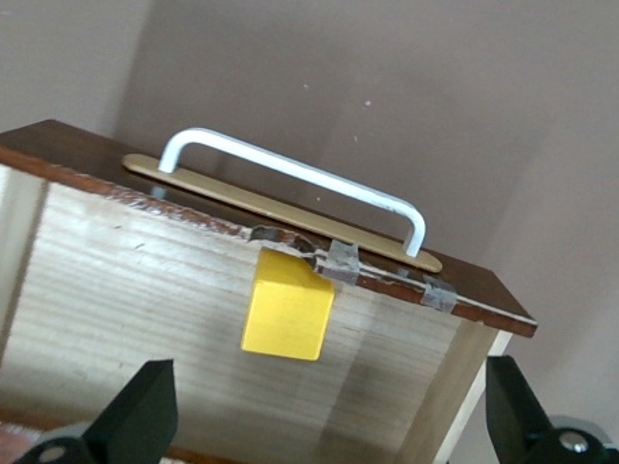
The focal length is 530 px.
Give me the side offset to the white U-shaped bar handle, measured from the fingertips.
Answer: 8.8 cm left.
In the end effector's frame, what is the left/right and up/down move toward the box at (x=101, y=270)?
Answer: 16.3 cm left and 2.3 cm down.
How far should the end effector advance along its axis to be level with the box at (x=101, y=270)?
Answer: 18.2 cm.
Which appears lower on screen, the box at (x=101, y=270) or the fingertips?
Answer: The fingertips.
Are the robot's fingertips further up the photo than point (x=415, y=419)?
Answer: Yes.
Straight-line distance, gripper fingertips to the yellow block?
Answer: 15.6 cm.
